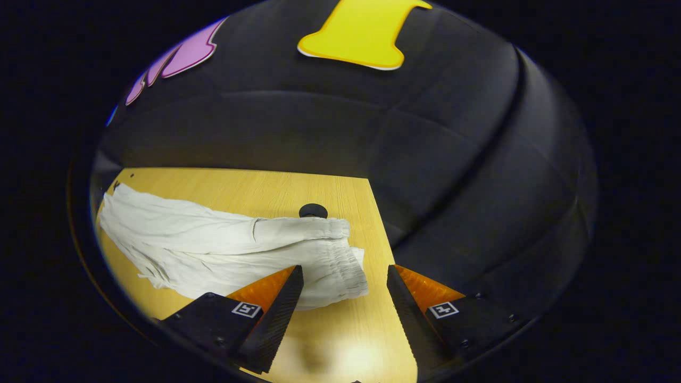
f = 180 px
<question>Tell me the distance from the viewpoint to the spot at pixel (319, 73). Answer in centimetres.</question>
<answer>Roughly 17.9 cm.</answer>
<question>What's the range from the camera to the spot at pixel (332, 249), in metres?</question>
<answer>Roughly 0.235 m.</answer>
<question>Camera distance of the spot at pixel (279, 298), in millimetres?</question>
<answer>Roughly 85 mm.</answer>
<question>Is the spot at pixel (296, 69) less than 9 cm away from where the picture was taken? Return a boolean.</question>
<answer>False</answer>
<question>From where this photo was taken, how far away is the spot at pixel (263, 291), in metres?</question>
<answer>Roughly 0.090 m.</answer>
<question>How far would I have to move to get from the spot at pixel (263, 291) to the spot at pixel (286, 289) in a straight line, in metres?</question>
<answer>Roughly 0.017 m.</answer>
